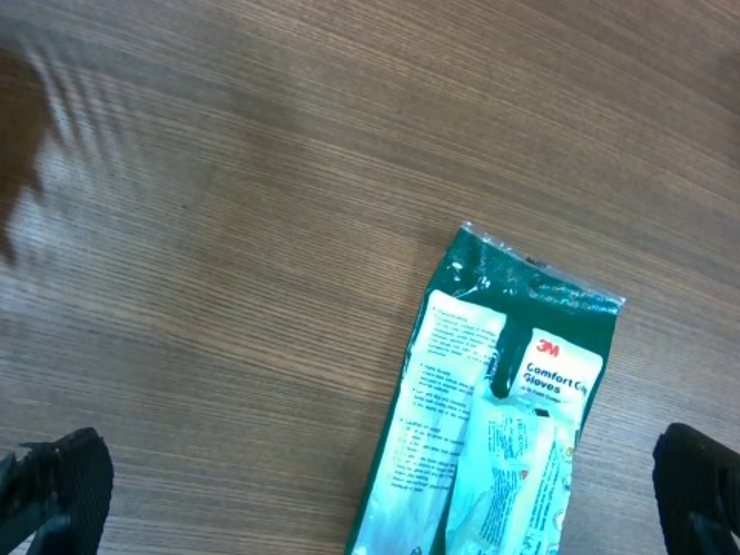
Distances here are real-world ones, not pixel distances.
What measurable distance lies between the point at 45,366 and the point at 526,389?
26.9 centimetres

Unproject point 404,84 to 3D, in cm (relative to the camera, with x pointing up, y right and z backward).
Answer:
(12.3, 2.2, -31.7)

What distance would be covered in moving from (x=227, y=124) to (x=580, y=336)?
0.256 meters

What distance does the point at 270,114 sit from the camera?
11.67 inches

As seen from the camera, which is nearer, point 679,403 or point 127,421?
point 127,421

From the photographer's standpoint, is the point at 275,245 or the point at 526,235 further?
the point at 526,235

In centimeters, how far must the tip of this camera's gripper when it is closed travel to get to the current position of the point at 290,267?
20.9

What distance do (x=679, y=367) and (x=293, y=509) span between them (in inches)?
11.19

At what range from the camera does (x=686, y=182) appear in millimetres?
364

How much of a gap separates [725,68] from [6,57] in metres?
0.486

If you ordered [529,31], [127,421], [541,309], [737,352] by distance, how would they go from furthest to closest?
[737,352] → [529,31] → [541,309] → [127,421]

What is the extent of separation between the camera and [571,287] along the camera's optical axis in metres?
0.329

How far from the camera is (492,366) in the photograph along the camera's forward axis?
304 millimetres

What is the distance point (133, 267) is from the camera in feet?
0.902

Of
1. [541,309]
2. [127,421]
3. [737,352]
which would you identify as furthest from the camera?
[737,352]

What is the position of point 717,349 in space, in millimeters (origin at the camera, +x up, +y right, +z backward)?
(-54, 261, -360)

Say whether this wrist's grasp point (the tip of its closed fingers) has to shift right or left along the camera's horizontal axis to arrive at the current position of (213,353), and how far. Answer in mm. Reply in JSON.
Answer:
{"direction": "left", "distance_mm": 90}

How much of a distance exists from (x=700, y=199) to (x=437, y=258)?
0.220 metres

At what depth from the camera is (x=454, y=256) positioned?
1.021ft

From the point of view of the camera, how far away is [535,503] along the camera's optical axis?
27.2 centimetres

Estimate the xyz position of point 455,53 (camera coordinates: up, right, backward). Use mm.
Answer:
(148, 56, -326)

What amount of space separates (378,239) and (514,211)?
0.095m

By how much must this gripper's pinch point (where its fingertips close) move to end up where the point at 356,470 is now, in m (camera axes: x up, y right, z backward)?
(-0.080, -0.011, -0.200)

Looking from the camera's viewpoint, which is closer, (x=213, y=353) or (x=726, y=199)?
(x=213, y=353)

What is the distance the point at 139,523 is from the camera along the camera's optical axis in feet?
0.875

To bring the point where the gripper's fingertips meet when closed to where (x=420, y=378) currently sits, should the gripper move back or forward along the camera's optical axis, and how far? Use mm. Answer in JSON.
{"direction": "forward", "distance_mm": 198}

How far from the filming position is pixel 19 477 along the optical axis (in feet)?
0.241
